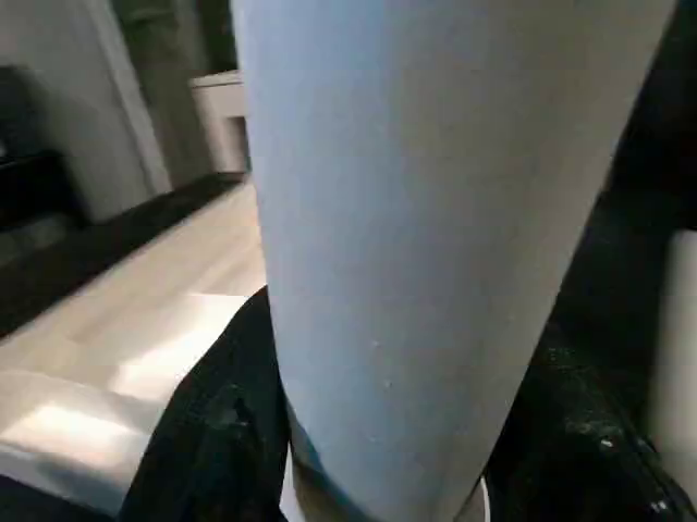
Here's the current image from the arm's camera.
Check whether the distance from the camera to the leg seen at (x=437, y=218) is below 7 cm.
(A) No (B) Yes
(B) Yes
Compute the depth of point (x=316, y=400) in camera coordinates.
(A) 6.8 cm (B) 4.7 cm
(A) 6.8 cm
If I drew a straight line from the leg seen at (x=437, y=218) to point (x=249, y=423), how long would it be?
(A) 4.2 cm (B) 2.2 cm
(A) 4.2 cm
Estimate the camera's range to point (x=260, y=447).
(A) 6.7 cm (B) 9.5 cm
(A) 6.7 cm
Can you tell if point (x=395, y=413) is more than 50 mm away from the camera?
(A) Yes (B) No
(A) Yes
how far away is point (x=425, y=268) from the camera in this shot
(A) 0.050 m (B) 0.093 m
(A) 0.050 m
